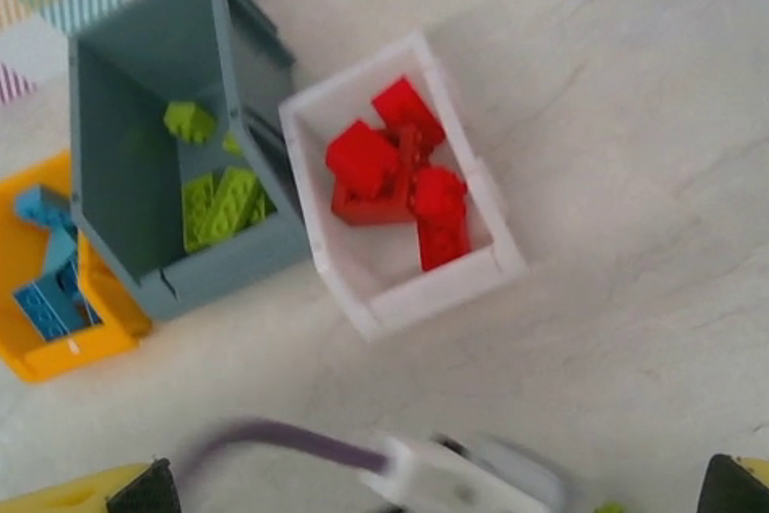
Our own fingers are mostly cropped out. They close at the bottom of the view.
end effector to the white container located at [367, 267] axial (inches):
14.1
the white container L/R of the fingertips:
left
